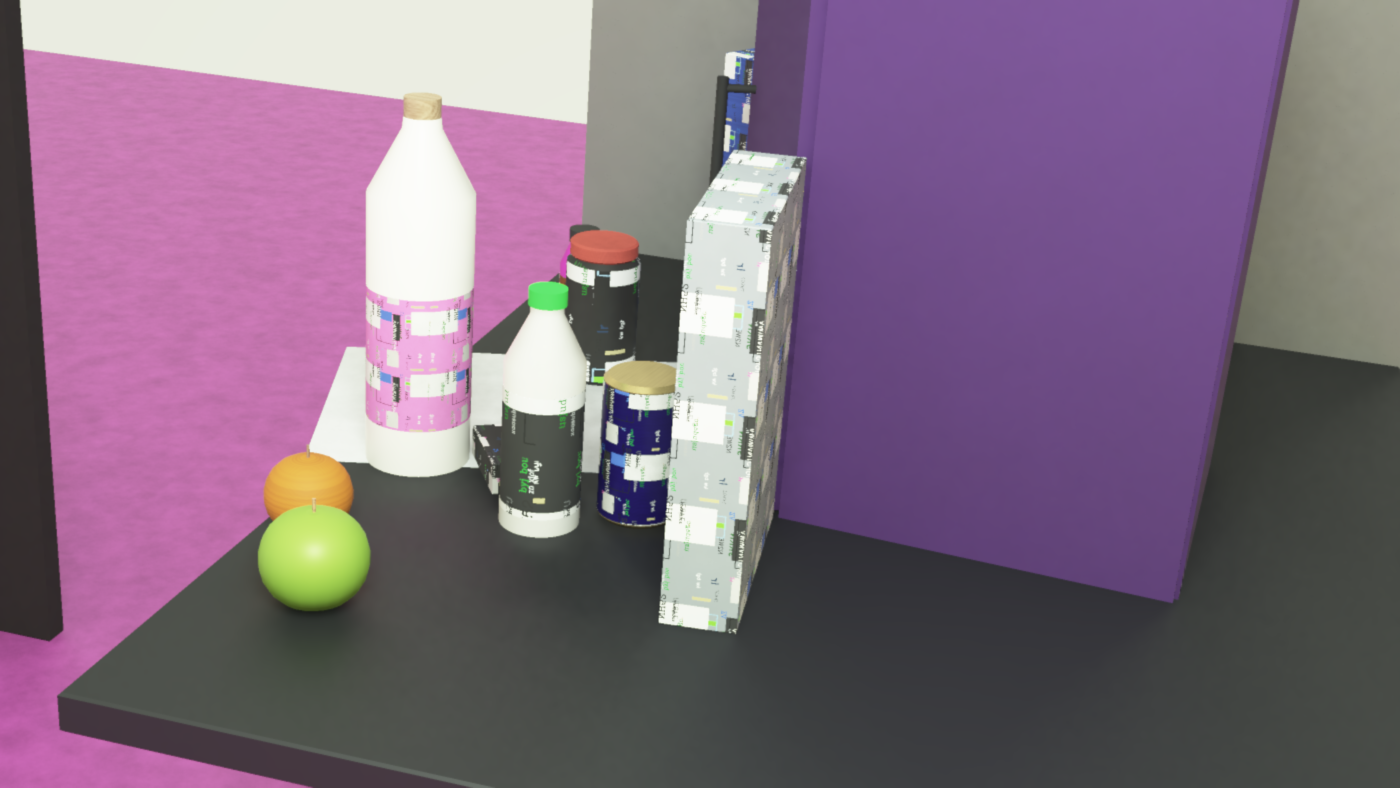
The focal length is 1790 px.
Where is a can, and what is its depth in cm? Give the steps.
Position in the image: (636, 443)
Opposite edges: (629, 527), (640, 361)
Span in pixels = sqrt((640 - 629)**2 + (527 - 361)**2) = 166 px
Physical span ~ 13.2 cm
Distance from the camera = focal length * physical span / span in pixels = 1790 * 13.2 / 166 = 142.3 cm
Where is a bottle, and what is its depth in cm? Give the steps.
Position in the image: (419, 300)
Opposite edges: (421, 92), (421, 476)
Span in pixels = 476 - 92 = 384 px
Physical span ~ 31.7 cm
Distance from the camera = focal length * physical span / span in pixels = 1790 * 31.7 / 384 = 147.8 cm
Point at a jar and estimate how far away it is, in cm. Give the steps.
Position in the image: (603, 298)
Opposite edges: (596, 385), (605, 231)
Span in pixels = sqrt((605 - 596)**2 + (385 - 231)**2) = 154 px
Physical span ~ 14.6 cm
Distance from the camera = focal length * physical span / span in pixels = 1790 * 14.6 / 154 = 169.7 cm
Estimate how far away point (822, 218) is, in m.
1.371
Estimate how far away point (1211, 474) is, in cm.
161.8
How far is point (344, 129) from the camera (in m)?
6.009
